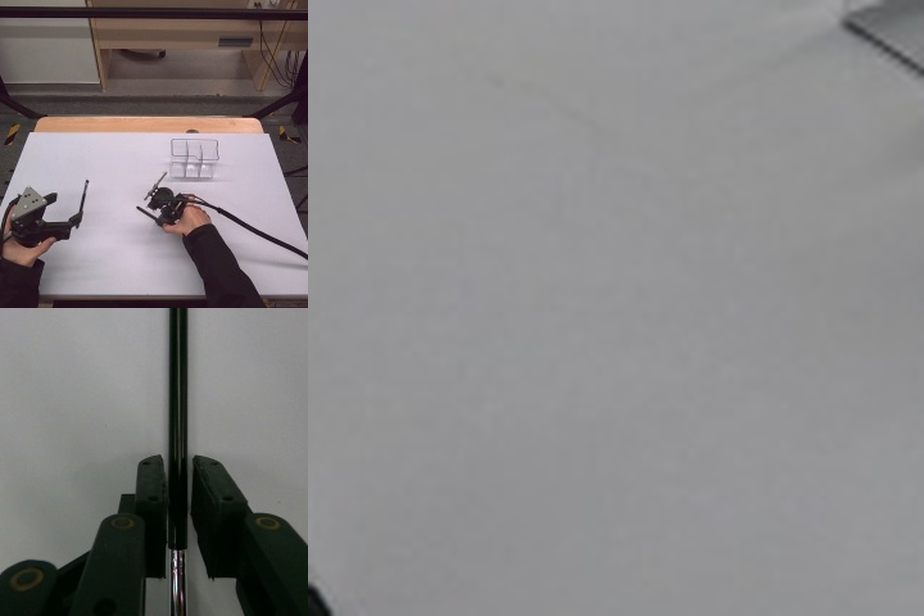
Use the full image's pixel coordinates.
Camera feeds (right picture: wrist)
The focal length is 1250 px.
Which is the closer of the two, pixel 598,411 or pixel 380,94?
pixel 598,411
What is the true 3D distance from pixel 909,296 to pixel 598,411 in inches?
roughly 3.5 inches
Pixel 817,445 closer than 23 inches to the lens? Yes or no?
yes
